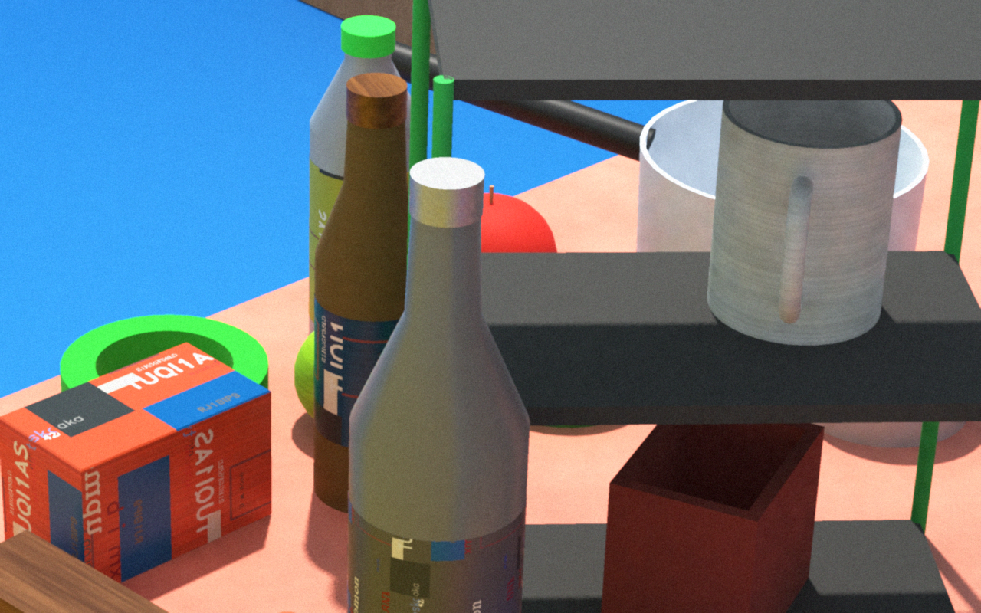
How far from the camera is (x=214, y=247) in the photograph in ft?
10.099

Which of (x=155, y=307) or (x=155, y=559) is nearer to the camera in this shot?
(x=155, y=559)

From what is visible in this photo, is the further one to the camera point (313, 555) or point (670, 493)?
point (313, 555)

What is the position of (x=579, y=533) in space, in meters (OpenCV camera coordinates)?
(0.045, 0.116, 1.432)

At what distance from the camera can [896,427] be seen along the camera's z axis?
5.022ft

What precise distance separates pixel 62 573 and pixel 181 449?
0.305ft

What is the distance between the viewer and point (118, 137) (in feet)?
10.907

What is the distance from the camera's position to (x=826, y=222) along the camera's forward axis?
1.261m

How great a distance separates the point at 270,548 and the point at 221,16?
231.1 cm

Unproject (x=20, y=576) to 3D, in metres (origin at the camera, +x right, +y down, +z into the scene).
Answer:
(-0.224, 0.128, 1.331)

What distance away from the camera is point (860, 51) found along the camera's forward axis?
1.196m

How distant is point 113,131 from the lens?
10.956ft

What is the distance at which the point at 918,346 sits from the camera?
1.293m

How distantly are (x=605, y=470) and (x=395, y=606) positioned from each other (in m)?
0.342

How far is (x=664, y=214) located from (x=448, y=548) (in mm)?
498

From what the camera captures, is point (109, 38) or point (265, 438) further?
point (109, 38)

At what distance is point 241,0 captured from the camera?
3.721 meters
